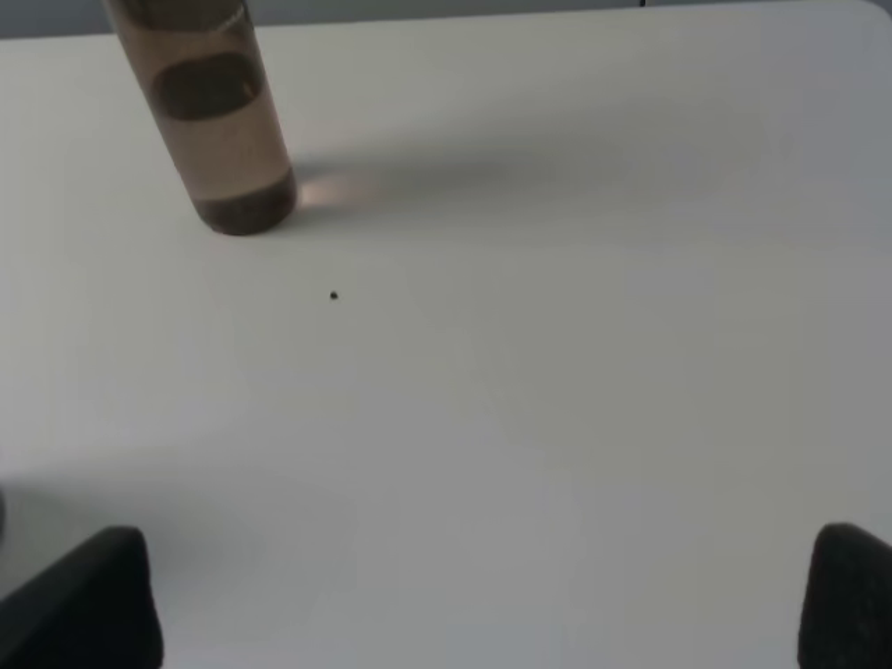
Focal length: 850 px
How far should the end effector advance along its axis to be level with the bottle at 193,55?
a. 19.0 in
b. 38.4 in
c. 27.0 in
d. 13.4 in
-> d
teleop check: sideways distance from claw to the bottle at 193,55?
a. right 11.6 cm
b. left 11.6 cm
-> b
